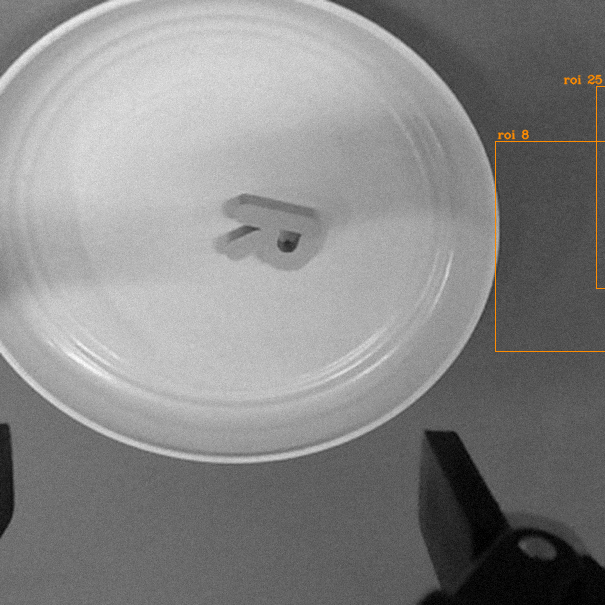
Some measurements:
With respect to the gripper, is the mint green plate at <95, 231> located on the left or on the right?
left
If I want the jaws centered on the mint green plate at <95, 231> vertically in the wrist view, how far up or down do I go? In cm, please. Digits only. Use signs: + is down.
-4
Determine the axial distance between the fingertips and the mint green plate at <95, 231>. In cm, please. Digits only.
12
